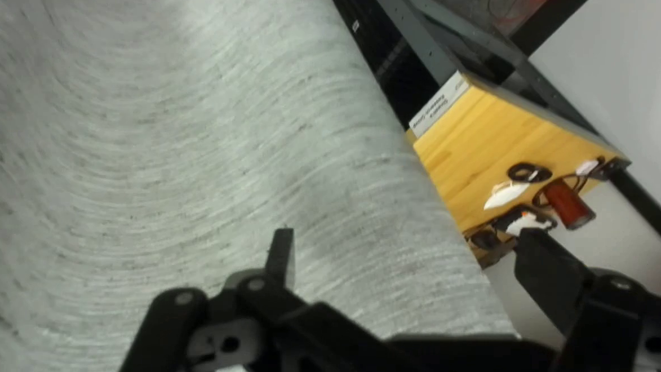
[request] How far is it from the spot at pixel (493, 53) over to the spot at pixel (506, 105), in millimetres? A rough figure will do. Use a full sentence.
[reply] The distance from the spot at pixel (493, 53) to the spot at pixel (506, 105) is 813 millimeters.
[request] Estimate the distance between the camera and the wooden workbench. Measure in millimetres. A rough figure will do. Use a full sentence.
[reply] Looking through the camera, the wooden workbench is about 1005 millimeters away.
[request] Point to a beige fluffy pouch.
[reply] This photo doesn't show any beige fluffy pouch.
